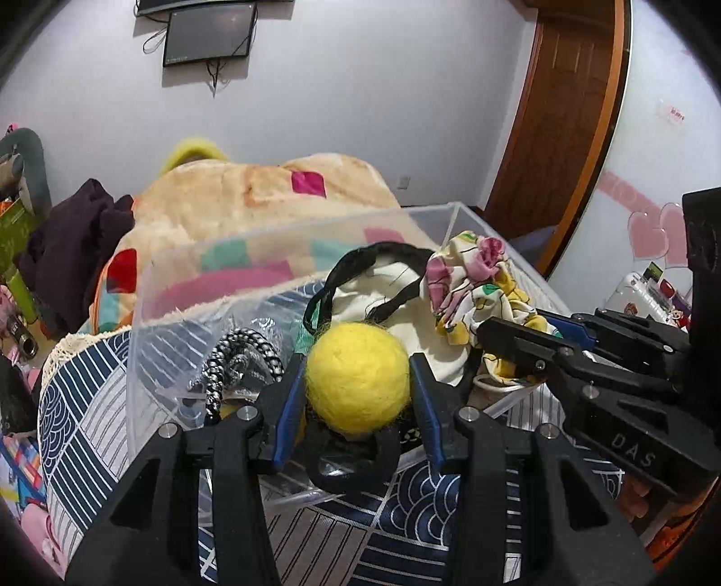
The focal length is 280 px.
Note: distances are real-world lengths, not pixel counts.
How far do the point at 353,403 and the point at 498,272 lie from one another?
97mm

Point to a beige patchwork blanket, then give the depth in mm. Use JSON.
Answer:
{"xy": [253, 194], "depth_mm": 548}

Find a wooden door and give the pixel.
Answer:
(568, 113)

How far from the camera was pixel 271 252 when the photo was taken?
0.635 ft

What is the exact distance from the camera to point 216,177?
54.1cm

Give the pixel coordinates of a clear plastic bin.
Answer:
(280, 235)

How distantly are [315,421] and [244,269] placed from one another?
13.6 cm

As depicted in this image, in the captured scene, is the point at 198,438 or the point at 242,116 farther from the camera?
the point at 242,116

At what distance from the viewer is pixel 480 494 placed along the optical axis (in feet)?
0.14

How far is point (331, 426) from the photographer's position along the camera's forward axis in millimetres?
94

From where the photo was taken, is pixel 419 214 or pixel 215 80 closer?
pixel 419 214

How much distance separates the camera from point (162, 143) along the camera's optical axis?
2.996 feet

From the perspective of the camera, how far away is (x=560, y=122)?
128.1cm

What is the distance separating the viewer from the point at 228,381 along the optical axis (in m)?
0.12

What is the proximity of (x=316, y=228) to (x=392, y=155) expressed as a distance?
159.7 centimetres

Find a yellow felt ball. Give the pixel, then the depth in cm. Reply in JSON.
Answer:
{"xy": [358, 374], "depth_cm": 9.4}

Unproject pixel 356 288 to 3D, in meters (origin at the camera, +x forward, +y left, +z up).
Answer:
(0.160, 0.002, 0.002)

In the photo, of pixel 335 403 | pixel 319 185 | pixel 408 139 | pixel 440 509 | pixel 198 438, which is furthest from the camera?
pixel 408 139

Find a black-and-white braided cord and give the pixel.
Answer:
[239, 361]

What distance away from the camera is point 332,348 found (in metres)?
0.10

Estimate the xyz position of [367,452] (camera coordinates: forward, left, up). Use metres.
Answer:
(0.087, -0.003, -0.057)

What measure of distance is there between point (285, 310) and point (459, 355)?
5.58 inches
